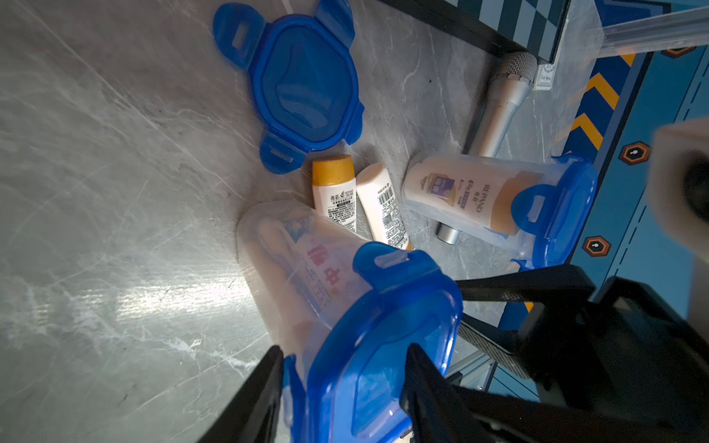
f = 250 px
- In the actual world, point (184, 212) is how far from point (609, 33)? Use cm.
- about 85 centimeters
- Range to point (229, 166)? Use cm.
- about 18 centimeters
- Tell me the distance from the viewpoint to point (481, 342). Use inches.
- about 6 inches
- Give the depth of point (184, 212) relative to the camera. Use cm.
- about 17 centimeters
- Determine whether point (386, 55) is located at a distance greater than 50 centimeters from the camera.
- no
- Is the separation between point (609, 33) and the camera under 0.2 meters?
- no
